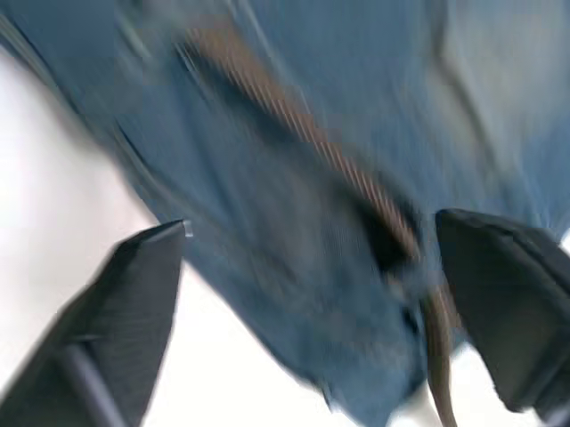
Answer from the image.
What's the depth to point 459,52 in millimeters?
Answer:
212 mm
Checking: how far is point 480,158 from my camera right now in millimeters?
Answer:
221 mm
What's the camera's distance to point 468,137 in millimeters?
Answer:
216 mm
